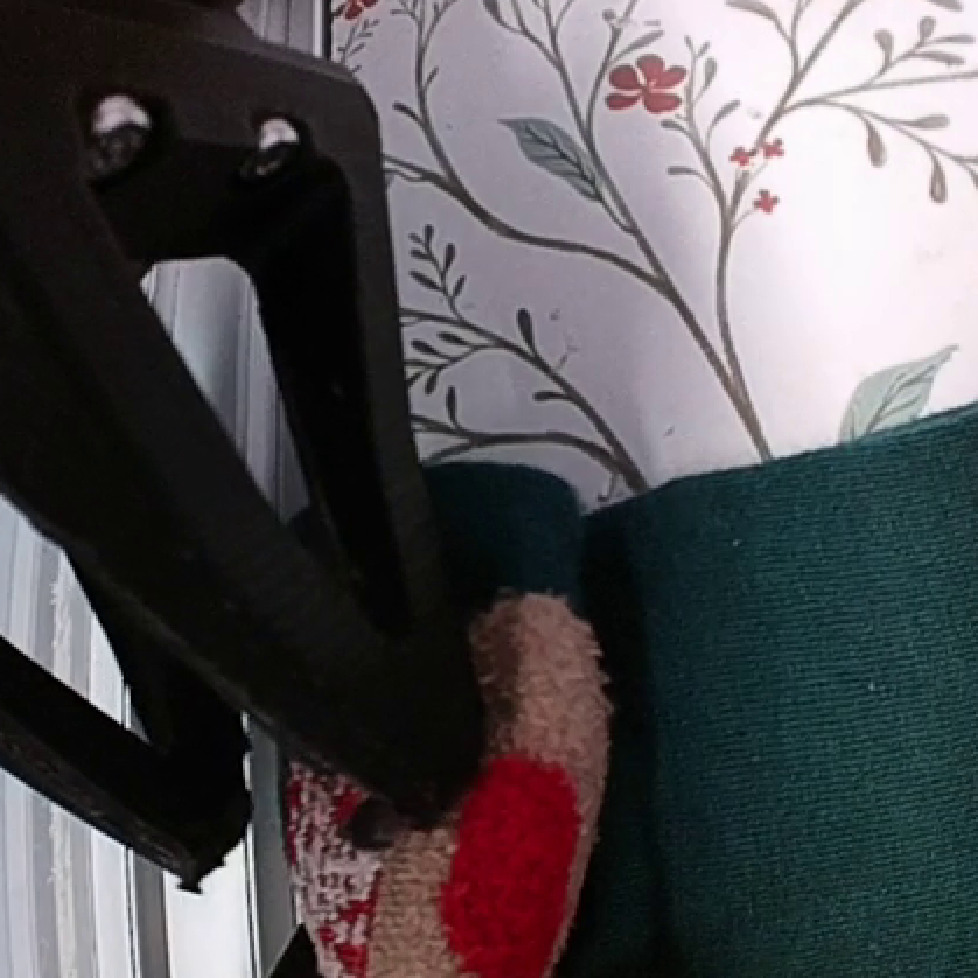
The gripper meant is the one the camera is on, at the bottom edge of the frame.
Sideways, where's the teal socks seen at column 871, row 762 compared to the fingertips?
right by 5.1 cm
